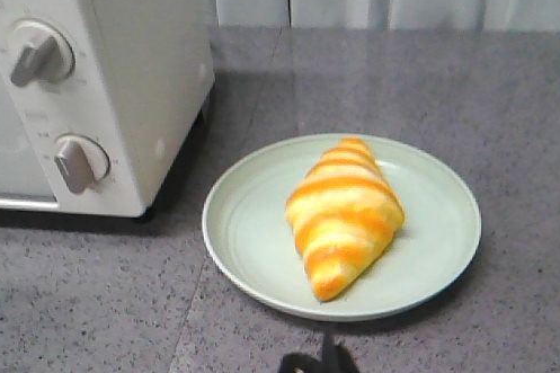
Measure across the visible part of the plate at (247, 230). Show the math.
Actual size: about 19.1 cm
Edges: (203, 227), (480, 227)
Size in pixels = 480 - 203 = 277 px
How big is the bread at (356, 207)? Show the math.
Actual size: about 7.5 cm
Edges: (295, 242), (391, 188)
Size in pixels = sqrt((391 - 295)^2 + (242 - 188)^2) = 110 px
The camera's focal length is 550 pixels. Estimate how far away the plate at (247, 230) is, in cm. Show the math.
Depth = focal length * actual size / size in pixels = 550 * 19.1 / 277 = 37.9 cm
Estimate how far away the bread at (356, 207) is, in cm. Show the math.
Depth = focal length * actual size / size in pixels = 550 * 7.5 / 110 = 37.5 cm
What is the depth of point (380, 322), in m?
0.357
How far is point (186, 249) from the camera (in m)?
0.409
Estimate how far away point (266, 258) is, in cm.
39.3
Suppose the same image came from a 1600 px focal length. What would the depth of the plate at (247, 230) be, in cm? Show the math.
Depth = focal length * actual size / size in pixels = 1600 * 19.1 / 277 = 110.3 cm
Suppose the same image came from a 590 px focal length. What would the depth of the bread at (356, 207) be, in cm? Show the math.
Depth = focal length * actual size / size in pixels = 590 * 7.5 / 110 = 40.2 cm
